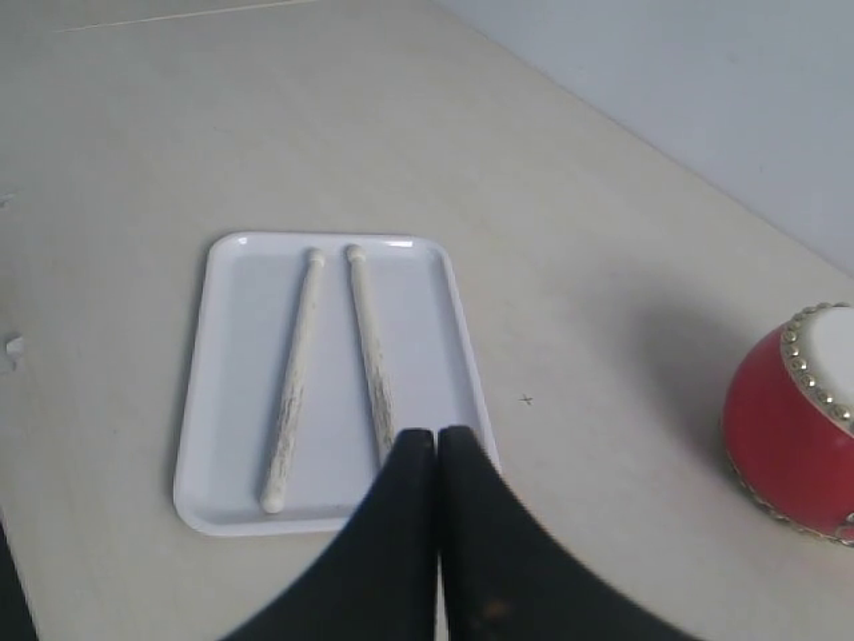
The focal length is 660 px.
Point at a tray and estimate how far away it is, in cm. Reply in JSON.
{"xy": [242, 309], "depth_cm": 49.1}
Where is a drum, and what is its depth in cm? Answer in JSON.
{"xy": [791, 428], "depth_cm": 38.6}
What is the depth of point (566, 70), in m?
0.823
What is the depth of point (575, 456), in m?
0.441
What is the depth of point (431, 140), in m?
0.701
